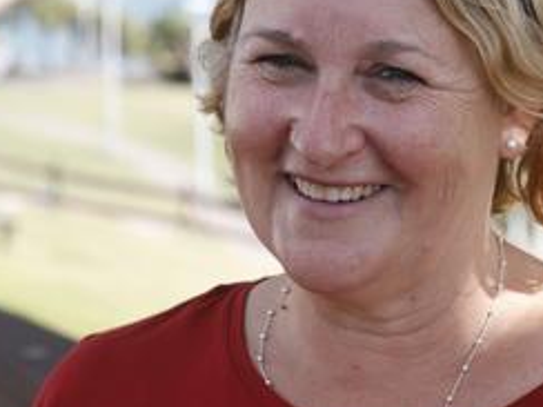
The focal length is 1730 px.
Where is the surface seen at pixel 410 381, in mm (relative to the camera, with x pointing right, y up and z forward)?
(117, -150, 1454)

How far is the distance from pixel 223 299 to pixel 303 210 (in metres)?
0.26

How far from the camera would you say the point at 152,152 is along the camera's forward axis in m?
39.2

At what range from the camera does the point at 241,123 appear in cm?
143

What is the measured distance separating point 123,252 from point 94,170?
1689 cm

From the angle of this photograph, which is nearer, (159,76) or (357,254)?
(357,254)

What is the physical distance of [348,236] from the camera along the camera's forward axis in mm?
1406

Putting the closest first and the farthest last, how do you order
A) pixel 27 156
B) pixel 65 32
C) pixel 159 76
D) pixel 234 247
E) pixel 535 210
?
pixel 535 210 < pixel 234 247 < pixel 27 156 < pixel 159 76 < pixel 65 32

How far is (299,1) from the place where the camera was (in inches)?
53.9

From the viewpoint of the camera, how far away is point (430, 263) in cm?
145

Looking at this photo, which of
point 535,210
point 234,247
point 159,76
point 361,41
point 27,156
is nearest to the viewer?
point 361,41

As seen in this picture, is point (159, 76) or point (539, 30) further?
point (159, 76)

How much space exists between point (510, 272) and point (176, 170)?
34931mm

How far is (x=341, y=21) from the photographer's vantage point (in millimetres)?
1348

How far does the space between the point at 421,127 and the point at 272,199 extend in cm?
16

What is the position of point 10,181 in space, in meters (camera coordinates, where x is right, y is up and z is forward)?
(-3.70, 0.32, 24.71)

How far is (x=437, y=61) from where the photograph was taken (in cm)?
134

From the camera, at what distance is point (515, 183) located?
5.16ft

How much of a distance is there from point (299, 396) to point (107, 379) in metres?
0.19

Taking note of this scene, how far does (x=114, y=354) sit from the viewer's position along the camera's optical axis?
158 centimetres

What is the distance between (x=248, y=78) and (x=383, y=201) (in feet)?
0.50

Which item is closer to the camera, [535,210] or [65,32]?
[535,210]

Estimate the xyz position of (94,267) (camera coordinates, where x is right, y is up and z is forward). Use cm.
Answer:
(-151, -55, 1492)
